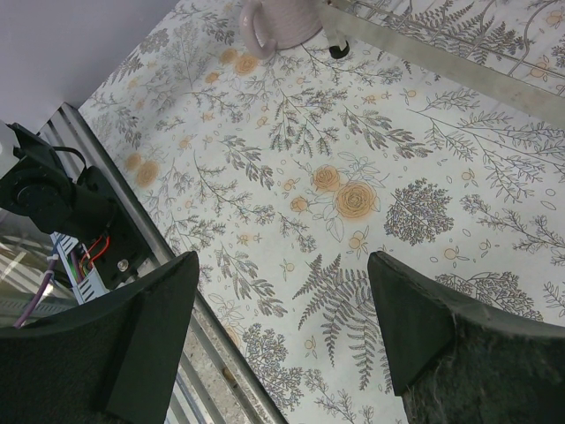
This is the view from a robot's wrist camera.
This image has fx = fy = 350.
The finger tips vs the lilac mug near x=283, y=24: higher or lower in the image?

lower

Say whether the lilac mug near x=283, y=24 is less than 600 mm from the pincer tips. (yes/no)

yes

